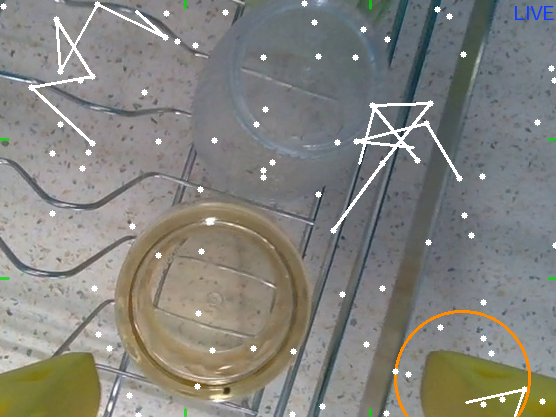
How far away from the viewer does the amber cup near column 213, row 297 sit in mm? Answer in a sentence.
That's 224 mm.
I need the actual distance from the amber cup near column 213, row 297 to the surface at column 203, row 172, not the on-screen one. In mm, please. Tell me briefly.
Somewhere around 65 mm.
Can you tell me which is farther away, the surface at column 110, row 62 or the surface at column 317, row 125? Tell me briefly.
The surface at column 110, row 62, by depth.
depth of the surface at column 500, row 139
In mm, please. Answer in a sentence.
That's 245 mm.
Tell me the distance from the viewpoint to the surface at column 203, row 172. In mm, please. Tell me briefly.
228 mm or so.
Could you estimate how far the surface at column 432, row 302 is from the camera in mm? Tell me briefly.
Estimated at 235 mm.
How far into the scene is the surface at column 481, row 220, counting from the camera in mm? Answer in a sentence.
The surface at column 481, row 220 sits about 241 mm away.
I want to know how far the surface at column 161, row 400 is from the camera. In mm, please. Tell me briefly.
217 mm, roughly.
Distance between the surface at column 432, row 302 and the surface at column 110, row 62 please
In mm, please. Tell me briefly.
Around 213 mm, point to point.
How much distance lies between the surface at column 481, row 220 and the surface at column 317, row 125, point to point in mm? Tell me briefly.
About 150 mm, straight-line.
